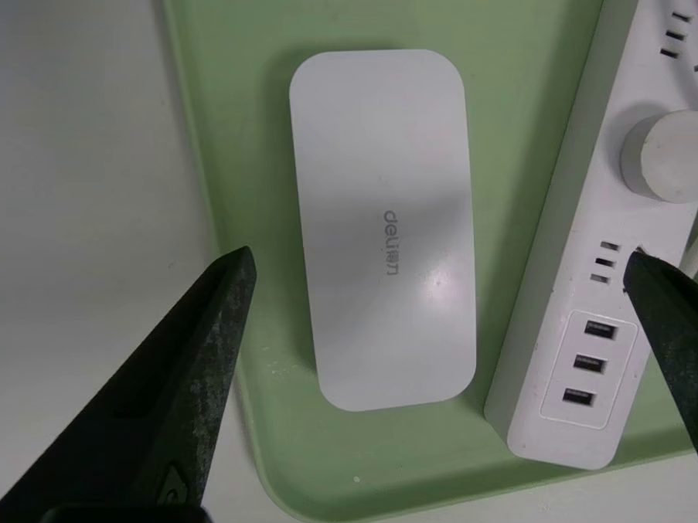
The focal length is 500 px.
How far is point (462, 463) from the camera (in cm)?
22.8
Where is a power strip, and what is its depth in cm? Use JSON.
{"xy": [575, 350], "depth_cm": 19.1}
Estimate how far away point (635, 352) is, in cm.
19.5
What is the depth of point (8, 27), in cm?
17.6
